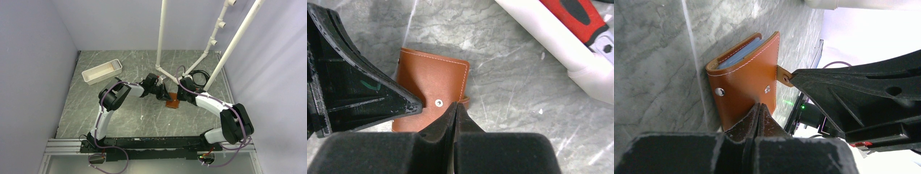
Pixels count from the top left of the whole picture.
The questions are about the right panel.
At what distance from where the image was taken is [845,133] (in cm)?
15.8

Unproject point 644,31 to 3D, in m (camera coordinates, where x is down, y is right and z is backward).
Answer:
(-0.023, -0.051, -0.064)

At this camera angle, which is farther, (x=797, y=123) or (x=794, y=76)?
(x=797, y=123)

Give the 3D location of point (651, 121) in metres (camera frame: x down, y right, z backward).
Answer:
(0.017, -0.058, -0.078)

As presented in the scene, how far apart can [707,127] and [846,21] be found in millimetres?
530

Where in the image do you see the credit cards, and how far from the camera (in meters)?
(738, 54), 0.117 meters

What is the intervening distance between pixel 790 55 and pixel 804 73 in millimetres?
122

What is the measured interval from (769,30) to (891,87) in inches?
4.70

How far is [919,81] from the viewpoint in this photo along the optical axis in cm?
10.9

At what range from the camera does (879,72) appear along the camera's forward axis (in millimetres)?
127

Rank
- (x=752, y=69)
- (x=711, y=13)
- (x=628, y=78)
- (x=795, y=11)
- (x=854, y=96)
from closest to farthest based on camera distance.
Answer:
(x=628, y=78)
(x=711, y=13)
(x=752, y=69)
(x=854, y=96)
(x=795, y=11)

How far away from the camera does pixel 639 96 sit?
0.227 feet

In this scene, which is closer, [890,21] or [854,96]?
[854,96]

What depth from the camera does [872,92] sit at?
120mm

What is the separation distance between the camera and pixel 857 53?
1.821 feet

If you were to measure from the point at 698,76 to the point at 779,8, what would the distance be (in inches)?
4.91

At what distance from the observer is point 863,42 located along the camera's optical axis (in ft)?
1.69

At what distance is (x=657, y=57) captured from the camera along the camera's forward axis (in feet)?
0.23
